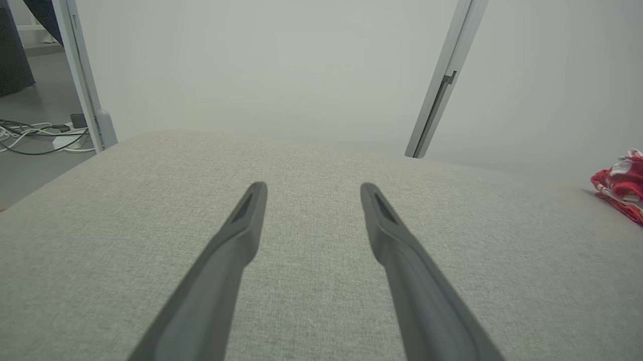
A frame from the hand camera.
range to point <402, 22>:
60 centimeters.
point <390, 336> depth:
18 centimeters.
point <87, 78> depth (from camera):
74 centimeters.
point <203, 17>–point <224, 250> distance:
74 centimeters.
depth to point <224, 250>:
7 centimeters.
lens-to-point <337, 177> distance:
36 centimeters.
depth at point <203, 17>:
62 centimeters.
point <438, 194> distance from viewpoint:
35 centimeters.
